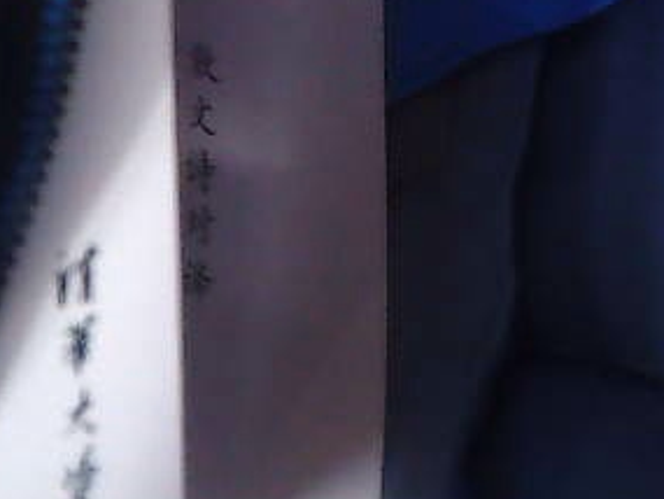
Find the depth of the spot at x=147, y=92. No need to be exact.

Around 8 cm.

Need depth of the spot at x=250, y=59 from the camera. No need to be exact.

Somewhere near 12 cm.

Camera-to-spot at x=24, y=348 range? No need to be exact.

Around 8 cm.

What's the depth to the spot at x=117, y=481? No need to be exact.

8 cm, roughly.

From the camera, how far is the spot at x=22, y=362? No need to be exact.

I'd estimate 8 cm.

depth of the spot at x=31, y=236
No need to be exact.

8 cm.

